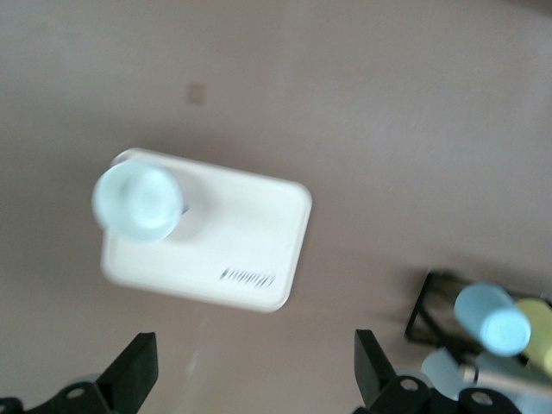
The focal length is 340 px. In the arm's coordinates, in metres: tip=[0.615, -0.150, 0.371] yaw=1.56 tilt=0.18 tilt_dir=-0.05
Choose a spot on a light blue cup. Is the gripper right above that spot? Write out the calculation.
Light blue cup: at (492, 319)
Going straight down, the gripper lands at: (273, 187)
Offset right in the picture ≈ 0.268 m
Offset up in the picture ≈ -0.138 m
Picture right, in the arm's axes = (cos(yaw), sin(yaw)) = (cos(1.56), sin(1.56)) = (0.011, 1.000)
Picture up, in the arm's axes = (-sin(yaw), cos(yaw)) = (-1.000, 0.011)
Move = offset right × picture right + offset up × picture up = 0.268 × (0.011, 1.000) + (-0.138) × (-1.000, 0.011) = (0.141, 0.266) m
Target = tip + move = (0.615, -0.150) + (0.141, 0.266) = (0.756, 0.116) m
Length of the move = √(0.141² + 0.266²) = 0.301 m
Lined up (within 0.02 m)? 0.301 ≥ 0.02, so no
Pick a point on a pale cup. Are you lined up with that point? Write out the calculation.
Pale cup: at (138, 203)
Going straight down, the gripper lands at: (273, 187)
Offset right in the picture ≈ -0.205 m
Offset up in the picture ≈ -0.015 m
Picture right, in the arm's axes = (cos(yaw), sin(yaw)) = (cos(1.56), sin(1.56)) = (0.011, 1.000)
Picture up, in the arm's axes = (-sin(yaw), cos(yaw)) = (-1.000, 0.011)
Move = offset right × picture right + offset up × picture up = -0.205 × (0.011, 1.000) + (-0.015) × (-1.000, 0.011) = (0.013, -0.205) m
Target = tip + move = (0.615, -0.150) + (0.013, -0.205) = (0.628, -0.355) m
Length of the move = √(0.013² + (-0.205)²) = 0.205 m
Lined up (within 0.02 m)? 0.205 ≥ 0.02, so no
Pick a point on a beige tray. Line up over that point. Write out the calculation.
Beige tray: at (242, 246)
Going straight down, the gripper lands at: (273, 187)
Offset right in the picture ≈ -0.052 m
Offset up in the picture ≈ -0.096 m
Picture right, in the arm's axes = (cos(yaw), sin(yaw)) = (cos(1.56), sin(1.56)) = (0.011, 1.000)
Picture up, in the arm's axes = (-sin(yaw), cos(yaw)) = (-1.000, 0.011)
Move = offset right × picture right + offset up × picture up = -0.052 × (0.011, 1.000) + (-0.096) × (-1.000, 0.011) = (0.095, -0.053) m
Target = tip + move = (0.615, -0.150) + (0.095, -0.053) = (0.710, -0.203) m
Length of the move = √(0.095² + (-0.053)²) = 0.109 m
Lined up already (within 0.02 m)? 0.109 ≥ 0.02, so no
